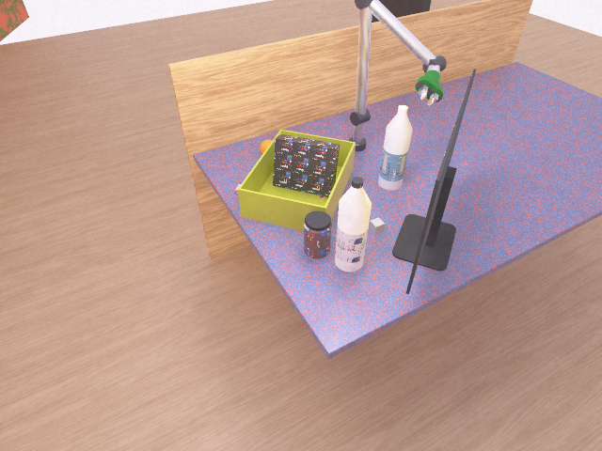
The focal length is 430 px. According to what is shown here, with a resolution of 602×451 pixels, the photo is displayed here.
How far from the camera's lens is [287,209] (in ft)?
4.512

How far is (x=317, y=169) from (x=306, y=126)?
50.3 centimetres

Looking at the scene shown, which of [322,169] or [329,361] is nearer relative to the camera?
[322,169]

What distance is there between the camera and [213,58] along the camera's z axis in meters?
1.591

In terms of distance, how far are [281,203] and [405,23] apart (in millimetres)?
1154

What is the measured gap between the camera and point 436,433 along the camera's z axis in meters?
1.591

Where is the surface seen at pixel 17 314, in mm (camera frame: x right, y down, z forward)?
(-1320, 414, 1986)

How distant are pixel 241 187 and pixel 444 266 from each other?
2.247 ft

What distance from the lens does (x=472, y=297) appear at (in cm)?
205.3

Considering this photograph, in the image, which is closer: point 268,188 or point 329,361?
point 268,188

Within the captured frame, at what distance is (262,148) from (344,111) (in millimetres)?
538

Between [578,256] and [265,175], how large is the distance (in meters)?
1.758

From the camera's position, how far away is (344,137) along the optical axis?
6.062 feet

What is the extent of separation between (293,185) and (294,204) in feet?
0.676

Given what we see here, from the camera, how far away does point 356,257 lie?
1.248 m

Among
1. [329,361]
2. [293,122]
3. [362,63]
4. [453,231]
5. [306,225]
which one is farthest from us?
[293,122]

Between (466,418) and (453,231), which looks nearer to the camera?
(453,231)

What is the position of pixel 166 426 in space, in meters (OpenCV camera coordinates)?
(-0.510, 0.759, 1.613)

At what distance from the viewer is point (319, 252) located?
4.263 feet

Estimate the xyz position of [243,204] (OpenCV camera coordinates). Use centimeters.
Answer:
(-19.3, -7.1, 142.7)

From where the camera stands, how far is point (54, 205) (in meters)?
2.562

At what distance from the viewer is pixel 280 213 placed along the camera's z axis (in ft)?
4.590

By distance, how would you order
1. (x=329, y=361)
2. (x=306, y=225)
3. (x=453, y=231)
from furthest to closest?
(x=329, y=361) → (x=453, y=231) → (x=306, y=225)
